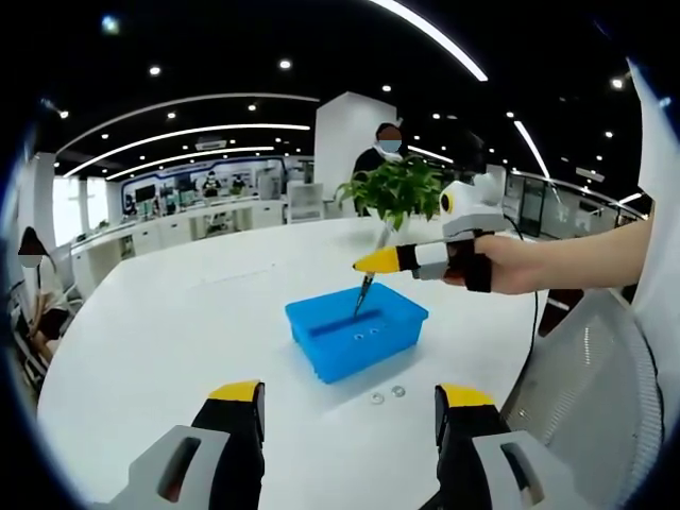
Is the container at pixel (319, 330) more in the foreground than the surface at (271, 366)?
no
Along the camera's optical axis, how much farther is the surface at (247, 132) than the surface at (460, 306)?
143.4 inches
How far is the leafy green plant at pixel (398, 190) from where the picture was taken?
26.4 inches
